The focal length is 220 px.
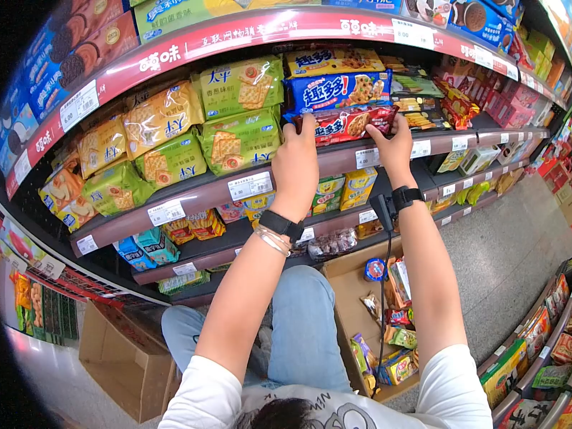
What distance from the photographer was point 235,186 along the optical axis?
0.392 meters

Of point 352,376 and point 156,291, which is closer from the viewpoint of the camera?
point 352,376

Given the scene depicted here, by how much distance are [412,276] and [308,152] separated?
0.813ft

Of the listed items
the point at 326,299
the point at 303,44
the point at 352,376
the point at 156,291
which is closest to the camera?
the point at 303,44

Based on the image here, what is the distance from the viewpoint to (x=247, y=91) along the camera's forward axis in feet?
1.036

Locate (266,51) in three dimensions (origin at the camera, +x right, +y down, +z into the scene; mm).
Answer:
(-43, -267, 292)

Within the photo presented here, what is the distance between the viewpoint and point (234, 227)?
0.692 metres

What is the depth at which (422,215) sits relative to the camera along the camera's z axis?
293mm

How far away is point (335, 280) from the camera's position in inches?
39.65

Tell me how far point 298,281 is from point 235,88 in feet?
1.348

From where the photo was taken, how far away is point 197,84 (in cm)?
30.0

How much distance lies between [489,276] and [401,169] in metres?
1.220

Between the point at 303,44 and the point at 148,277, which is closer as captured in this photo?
the point at 303,44

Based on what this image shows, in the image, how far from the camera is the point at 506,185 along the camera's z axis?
0.894 meters

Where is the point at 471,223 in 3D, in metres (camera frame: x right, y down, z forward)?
(1.155, 0.061, 1.027)

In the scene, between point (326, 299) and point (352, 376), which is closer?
point (326, 299)

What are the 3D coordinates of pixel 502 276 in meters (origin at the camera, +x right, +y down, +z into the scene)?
(1.312, 0.396, 0.825)

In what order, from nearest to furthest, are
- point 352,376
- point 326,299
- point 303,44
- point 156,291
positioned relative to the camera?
point 303,44, point 326,299, point 352,376, point 156,291

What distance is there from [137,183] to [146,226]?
0.093 metres

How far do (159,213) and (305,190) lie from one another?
29.0cm

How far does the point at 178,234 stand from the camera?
63.1 cm

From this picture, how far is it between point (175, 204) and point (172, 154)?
0.095 metres

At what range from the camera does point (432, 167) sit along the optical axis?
2.368ft
